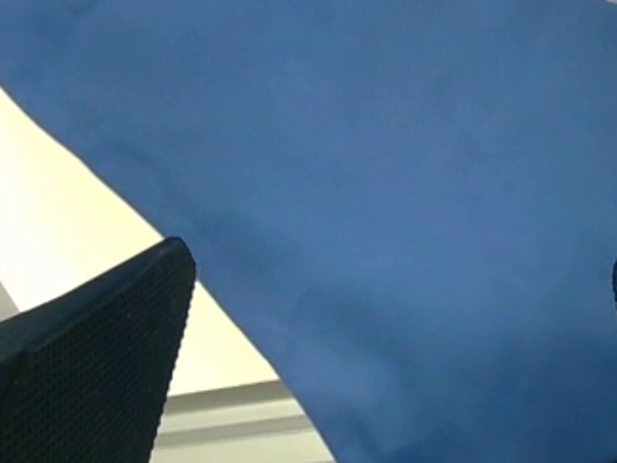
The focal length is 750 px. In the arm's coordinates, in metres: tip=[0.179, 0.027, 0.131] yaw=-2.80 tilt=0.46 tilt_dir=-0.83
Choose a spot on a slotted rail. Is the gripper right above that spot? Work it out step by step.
Slotted rail: at (242, 412)
Going straight down, the gripper lands at: (472, 65)
Gap right in the picture ≈ -0.102 m
Gap up in the picture ≈ -0.180 m
Picture right, in the arm's axes = (cos(yaw), sin(yaw)) = (cos(-2.80), sin(-2.80)) = (-0.942, -0.335)
Picture up, in the arm's axes = (-sin(yaw), cos(yaw)) = (0.335, -0.942)
Move = gap right · picture right + gap up · picture up = -0.102 · (-0.942, -0.335) + (-0.180) · (0.335, -0.942) = (0.036, 0.204) m
New position = tip + move = (0.179, 0.027) + (0.036, 0.204) = (0.215, 0.231) m
Distance to move = √(0.036² + 0.204²) = 0.207 m
Lined up (within 0.02 m)? 0.207 ≥ 0.02, so no
